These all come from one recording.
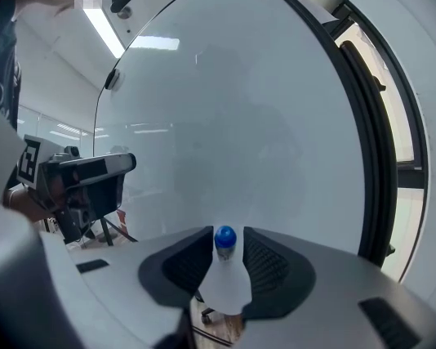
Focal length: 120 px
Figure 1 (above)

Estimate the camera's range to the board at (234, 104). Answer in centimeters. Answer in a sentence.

By my estimate, the board at (234, 104) is 14.8 cm from the camera.

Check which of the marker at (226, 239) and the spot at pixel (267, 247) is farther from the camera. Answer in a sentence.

Between the marker at (226, 239) and the spot at pixel (267, 247), the object deeper in the scene is the marker at (226, 239).

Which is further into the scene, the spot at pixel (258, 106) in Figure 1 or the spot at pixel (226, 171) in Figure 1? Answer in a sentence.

Between the spot at pixel (258, 106) in Figure 1 and the spot at pixel (226, 171) in Figure 1, the greater distance from the camera belongs to the spot at pixel (226, 171) in Figure 1.

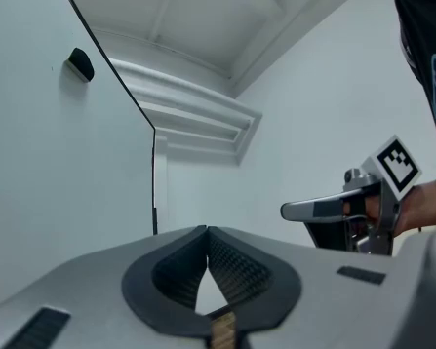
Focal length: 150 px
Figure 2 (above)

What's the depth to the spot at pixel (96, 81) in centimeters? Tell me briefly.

The spot at pixel (96, 81) sits 38.2 cm from the camera.

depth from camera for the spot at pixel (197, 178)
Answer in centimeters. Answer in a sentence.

From where the picture was taken, the spot at pixel (197, 178) is about 149.4 cm away.

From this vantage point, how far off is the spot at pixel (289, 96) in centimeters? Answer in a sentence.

The z-distance from the camera to the spot at pixel (289, 96) is 127.1 cm.

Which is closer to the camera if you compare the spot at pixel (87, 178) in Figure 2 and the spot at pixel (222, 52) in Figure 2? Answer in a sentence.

Between the spot at pixel (87, 178) in Figure 2 and the spot at pixel (222, 52) in Figure 2, the one closer to the camera is the spot at pixel (87, 178) in Figure 2.

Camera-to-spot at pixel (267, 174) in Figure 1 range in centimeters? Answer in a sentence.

The distance from the camera to the spot at pixel (267, 174) in Figure 1 comes out to 13.7 cm.

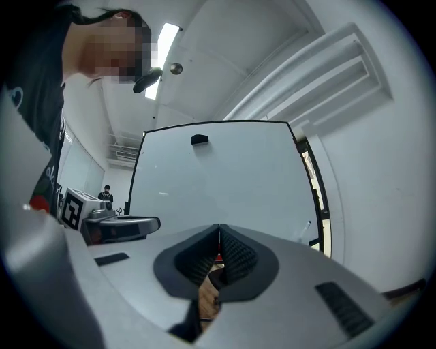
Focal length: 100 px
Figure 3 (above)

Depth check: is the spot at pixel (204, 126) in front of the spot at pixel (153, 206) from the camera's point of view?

No.

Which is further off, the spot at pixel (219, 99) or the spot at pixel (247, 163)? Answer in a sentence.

Of the spot at pixel (219, 99) and the spot at pixel (247, 163), the camera is farther from the spot at pixel (219, 99).

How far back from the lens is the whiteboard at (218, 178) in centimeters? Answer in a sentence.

Along the camera's viewing axis, the whiteboard at (218, 178) is 58.2 cm out.

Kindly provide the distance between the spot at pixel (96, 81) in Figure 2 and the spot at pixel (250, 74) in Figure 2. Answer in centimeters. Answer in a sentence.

The spot at pixel (96, 81) in Figure 2 and the spot at pixel (250, 74) in Figure 2 are 195.2 cm apart.

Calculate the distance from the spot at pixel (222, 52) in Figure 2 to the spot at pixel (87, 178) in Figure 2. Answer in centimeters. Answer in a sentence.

The distance separating the spot at pixel (222, 52) in Figure 2 and the spot at pixel (87, 178) in Figure 2 is roughly 247.1 cm.

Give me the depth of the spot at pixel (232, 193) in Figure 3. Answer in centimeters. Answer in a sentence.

From where the picture was taken, the spot at pixel (232, 193) in Figure 3 is about 55.1 cm away.

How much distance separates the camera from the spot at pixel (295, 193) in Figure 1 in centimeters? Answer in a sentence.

Relative to the camera, the spot at pixel (295, 193) in Figure 1 sits at a depth of 12.3 cm.

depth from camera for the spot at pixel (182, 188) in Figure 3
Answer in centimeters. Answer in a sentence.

The camera depth at the spot at pixel (182, 188) in Figure 3 is 56.7 cm.

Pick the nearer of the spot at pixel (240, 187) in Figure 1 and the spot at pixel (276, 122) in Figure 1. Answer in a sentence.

Of the spot at pixel (276, 122) in Figure 1 and the spot at pixel (240, 187) in Figure 1, the one nearer the lens is the spot at pixel (276, 122) in Figure 1.

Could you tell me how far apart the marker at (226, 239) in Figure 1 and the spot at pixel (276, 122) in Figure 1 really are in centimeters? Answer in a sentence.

The real-world distance between the marker at (226, 239) in Figure 1 and the spot at pixel (276, 122) in Figure 1 is approximately 13.2 cm.

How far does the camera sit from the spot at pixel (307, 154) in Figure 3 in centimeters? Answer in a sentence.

Seen from the camera, the spot at pixel (307, 154) in Figure 3 lies at a depth of 101.8 cm.

